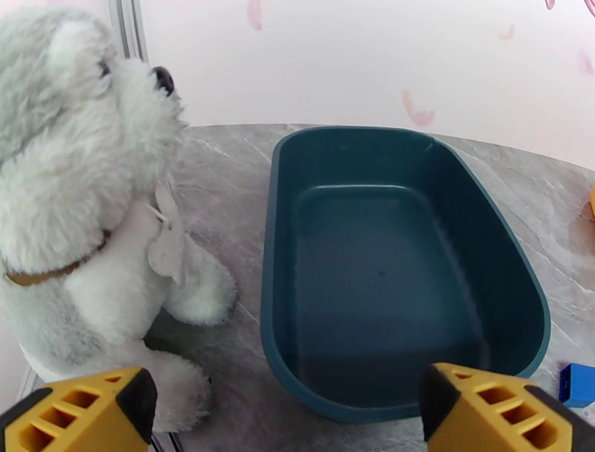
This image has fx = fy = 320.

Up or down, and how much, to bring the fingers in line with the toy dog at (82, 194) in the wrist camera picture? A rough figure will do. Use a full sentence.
In the end effector frame, the vertical misalignment between the approach axis and the toy dog at (82, 194) is 2 inches up.
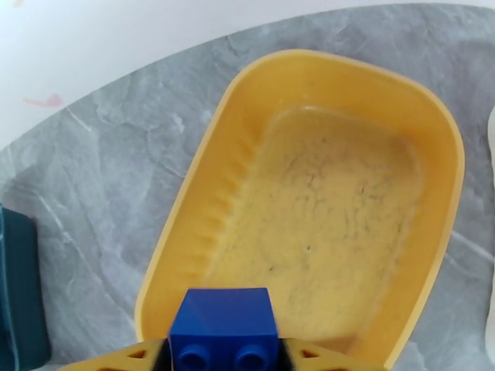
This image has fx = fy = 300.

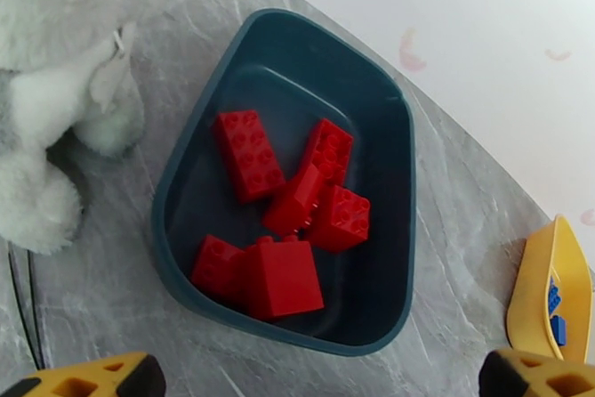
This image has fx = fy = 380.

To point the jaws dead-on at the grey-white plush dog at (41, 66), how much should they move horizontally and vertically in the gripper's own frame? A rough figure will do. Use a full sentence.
To center the grey-white plush dog at (41, 66) on the tool axis, the gripper moves 4 inches left and 3 inches up.
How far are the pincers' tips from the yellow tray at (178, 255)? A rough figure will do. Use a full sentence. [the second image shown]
Measured from the fingertips, the yellow tray at (178, 255) is 5 inches away.
